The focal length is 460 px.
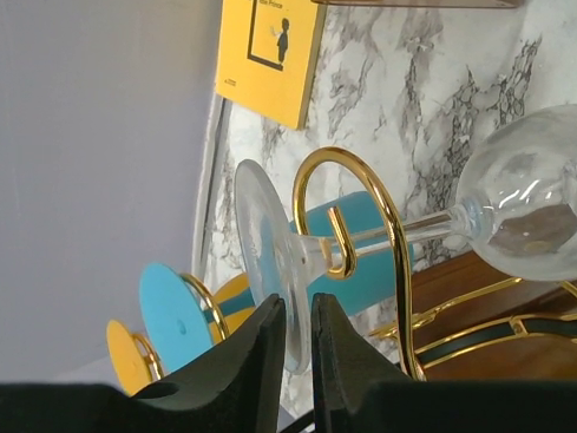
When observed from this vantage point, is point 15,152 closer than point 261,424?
No

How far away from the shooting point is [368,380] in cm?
7.7

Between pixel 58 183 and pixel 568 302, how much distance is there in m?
0.54

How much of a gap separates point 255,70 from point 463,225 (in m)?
0.41

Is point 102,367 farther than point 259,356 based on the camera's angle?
Yes

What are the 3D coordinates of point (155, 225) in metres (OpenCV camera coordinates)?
(-0.191, 0.014, 0.681)

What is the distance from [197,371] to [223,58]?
1.763 ft

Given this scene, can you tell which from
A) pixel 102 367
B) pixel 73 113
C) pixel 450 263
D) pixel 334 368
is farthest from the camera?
pixel 102 367

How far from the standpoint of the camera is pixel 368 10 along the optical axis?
1.415 ft

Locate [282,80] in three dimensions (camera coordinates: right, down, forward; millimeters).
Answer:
(-6, -146, 510)

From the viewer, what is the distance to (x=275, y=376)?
114 mm

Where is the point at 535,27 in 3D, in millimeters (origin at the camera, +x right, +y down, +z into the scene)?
(181, -138, 333)

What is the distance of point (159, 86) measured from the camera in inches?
22.74

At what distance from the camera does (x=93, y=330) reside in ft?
2.30

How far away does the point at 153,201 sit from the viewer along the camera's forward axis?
65.9cm

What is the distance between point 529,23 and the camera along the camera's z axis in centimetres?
33.5

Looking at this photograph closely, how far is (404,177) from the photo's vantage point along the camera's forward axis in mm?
439

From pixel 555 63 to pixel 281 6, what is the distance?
276 mm

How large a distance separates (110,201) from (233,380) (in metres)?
0.58

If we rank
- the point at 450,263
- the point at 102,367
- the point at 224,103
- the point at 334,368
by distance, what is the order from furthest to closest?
the point at 102,367, the point at 224,103, the point at 450,263, the point at 334,368

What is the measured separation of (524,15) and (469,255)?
0.631 ft

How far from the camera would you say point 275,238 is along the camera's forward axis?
16.9 centimetres
